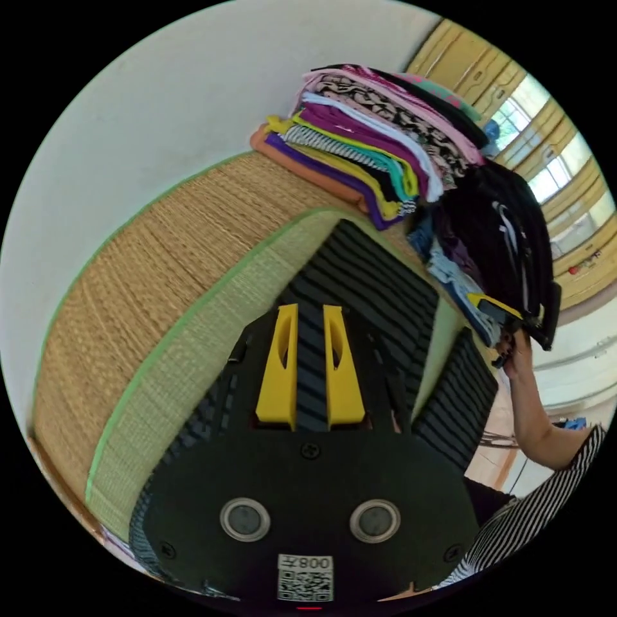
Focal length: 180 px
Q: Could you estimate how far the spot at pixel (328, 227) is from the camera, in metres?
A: 0.316 m
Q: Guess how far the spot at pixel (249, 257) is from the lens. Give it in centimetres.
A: 25.7 cm
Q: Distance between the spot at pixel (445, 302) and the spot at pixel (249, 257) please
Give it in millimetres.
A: 435 mm
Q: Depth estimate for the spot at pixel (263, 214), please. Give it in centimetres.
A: 28.8 cm
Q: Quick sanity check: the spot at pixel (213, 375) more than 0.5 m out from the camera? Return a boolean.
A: False
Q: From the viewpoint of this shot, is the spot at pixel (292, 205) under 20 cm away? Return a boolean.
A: False
